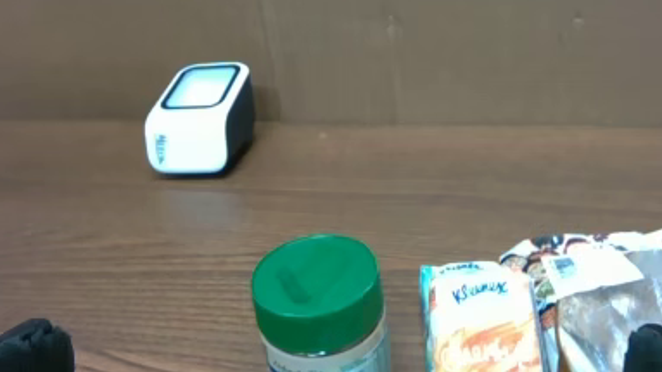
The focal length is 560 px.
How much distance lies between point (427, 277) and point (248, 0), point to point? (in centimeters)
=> Approximately 42.6 cm
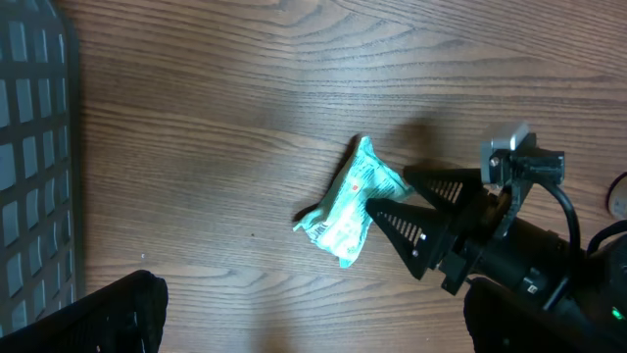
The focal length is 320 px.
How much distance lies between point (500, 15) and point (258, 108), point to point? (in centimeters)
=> Approximately 25.7 cm
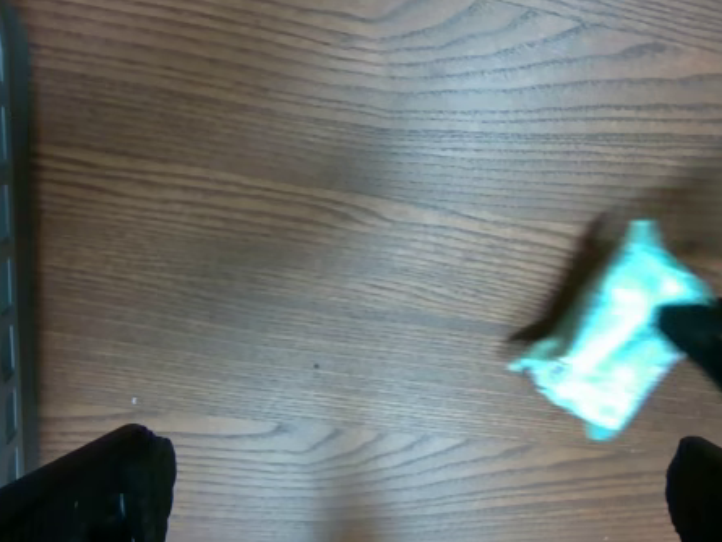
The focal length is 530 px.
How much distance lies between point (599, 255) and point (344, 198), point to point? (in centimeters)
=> Approximately 17.1 cm
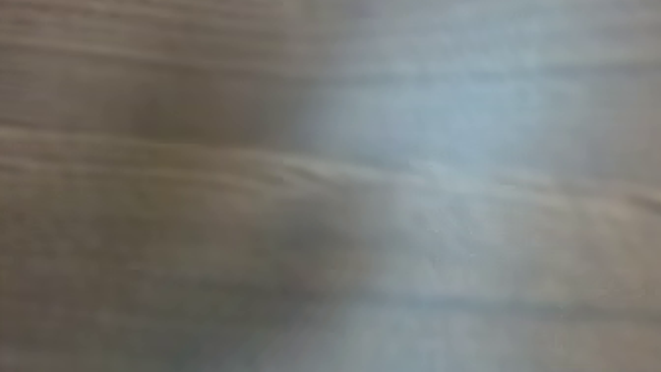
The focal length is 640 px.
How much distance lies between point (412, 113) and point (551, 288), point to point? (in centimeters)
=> Approximately 12.8 cm
